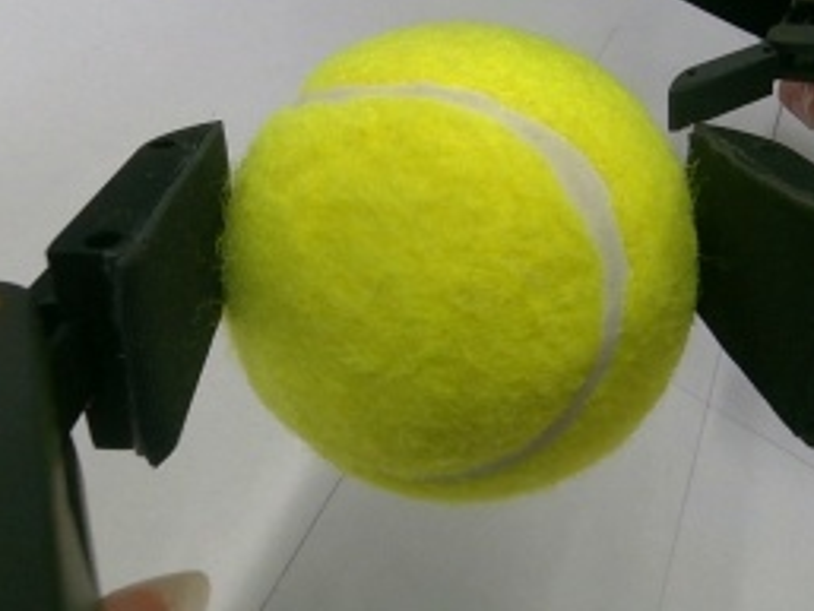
Input: How far is the ball from where the picture was taken? Roughly is fine.
Output: 8 centimetres.
Input: Could you tell me the width of the ball? Roughly is fine.
Output: 7 centimetres.
